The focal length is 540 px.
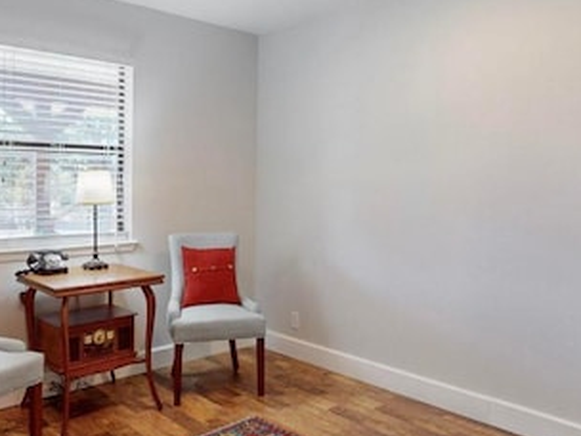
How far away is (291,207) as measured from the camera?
427 cm

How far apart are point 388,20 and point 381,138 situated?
0.77 meters

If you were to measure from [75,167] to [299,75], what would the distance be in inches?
71.9

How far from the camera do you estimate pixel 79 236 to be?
343 centimetres

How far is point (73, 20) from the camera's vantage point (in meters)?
3.25

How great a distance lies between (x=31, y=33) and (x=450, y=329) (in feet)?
10.1

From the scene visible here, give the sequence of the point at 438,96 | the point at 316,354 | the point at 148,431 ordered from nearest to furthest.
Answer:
the point at 148,431 < the point at 438,96 < the point at 316,354

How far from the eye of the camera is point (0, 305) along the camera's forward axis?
302 centimetres

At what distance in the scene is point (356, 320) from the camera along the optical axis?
3.88 meters

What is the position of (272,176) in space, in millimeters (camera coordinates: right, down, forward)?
(-168, -340, 4384)

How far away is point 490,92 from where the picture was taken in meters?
3.19

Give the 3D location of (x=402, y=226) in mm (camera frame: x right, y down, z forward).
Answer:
(686, 43, 3626)

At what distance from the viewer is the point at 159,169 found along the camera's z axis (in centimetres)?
380

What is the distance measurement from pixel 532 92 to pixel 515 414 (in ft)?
5.61

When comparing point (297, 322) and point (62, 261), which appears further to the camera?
point (297, 322)

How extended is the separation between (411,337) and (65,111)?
8.65 ft

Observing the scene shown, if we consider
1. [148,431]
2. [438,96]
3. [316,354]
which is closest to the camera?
[148,431]

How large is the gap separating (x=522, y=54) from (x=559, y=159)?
1.94 ft

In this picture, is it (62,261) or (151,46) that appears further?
(151,46)

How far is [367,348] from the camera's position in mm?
3836

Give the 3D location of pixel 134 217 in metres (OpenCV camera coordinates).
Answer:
(-1.10, -0.01, 3.68)

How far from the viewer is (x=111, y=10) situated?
3.45 metres
